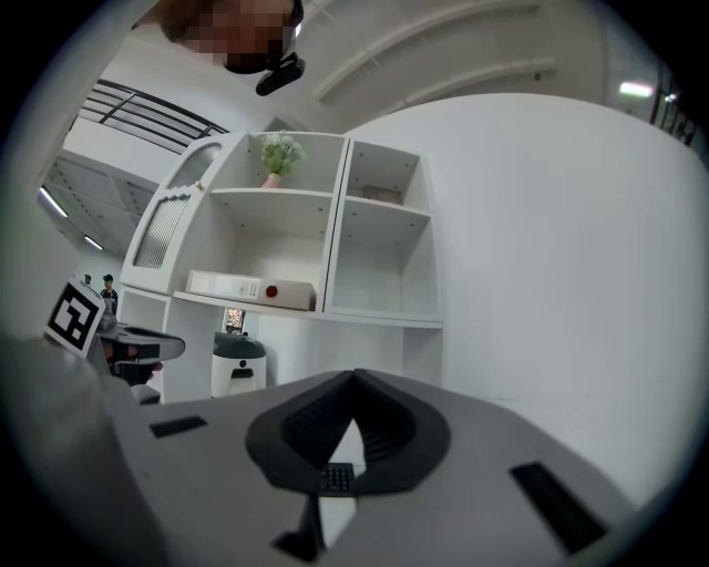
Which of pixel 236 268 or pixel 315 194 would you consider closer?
pixel 315 194

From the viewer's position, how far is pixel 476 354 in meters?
0.452

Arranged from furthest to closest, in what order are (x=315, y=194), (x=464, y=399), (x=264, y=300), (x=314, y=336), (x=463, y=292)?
(x=314, y=336) > (x=463, y=292) > (x=315, y=194) > (x=264, y=300) > (x=464, y=399)

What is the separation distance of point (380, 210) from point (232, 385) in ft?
4.394

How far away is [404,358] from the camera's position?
54.5 cm

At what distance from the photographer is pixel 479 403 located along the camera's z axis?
0.055 metres

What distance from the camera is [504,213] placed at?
471 millimetres

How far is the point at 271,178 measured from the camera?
18.96 inches

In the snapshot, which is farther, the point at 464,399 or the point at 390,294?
the point at 390,294

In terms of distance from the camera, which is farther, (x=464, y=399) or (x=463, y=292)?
(x=463, y=292)

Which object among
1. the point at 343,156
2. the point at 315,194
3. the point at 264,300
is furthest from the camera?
the point at 343,156

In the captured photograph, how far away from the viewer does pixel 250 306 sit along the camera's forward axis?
321 mm

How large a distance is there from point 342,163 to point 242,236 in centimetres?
47.5

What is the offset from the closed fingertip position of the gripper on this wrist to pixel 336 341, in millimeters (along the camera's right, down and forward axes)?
(-99, 260, 781)

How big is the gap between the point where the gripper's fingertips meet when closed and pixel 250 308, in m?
0.304

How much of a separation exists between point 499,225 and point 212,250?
995mm

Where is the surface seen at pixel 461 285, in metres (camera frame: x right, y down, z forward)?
(0.382, 0.002, 0.546)

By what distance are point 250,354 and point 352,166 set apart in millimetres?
1326

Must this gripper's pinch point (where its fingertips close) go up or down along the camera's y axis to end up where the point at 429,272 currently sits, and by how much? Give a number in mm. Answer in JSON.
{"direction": "up", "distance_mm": 85}

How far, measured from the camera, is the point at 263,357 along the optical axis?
1.147m

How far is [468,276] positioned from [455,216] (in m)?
0.268

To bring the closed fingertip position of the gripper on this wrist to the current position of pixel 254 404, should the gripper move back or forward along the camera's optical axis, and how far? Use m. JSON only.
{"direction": "back", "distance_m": 0.050}

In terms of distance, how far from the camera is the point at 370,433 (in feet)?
0.267

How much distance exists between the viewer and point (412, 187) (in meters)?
0.592

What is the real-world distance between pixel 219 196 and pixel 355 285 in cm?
53.9

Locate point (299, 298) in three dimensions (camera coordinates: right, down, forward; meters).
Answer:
(-0.114, 0.028, 0.333)

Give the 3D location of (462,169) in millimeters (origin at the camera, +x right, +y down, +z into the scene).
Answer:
(510, -548, 626)
